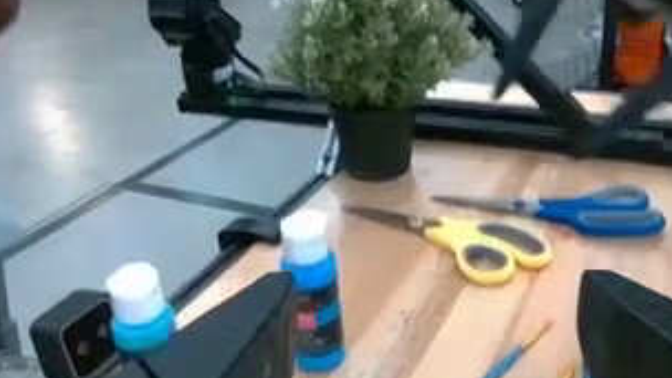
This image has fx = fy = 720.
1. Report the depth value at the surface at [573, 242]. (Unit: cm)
Roughly 56.2 cm.
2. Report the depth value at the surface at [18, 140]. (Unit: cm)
Roughly 320.9 cm.
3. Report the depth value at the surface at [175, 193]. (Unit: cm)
Roughly 257.8 cm.
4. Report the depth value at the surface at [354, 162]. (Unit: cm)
Roughly 68.9 cm.
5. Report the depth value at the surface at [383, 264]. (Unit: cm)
Roughly 56.4 cm.
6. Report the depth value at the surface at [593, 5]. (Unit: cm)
Roughly 258.9 cm.
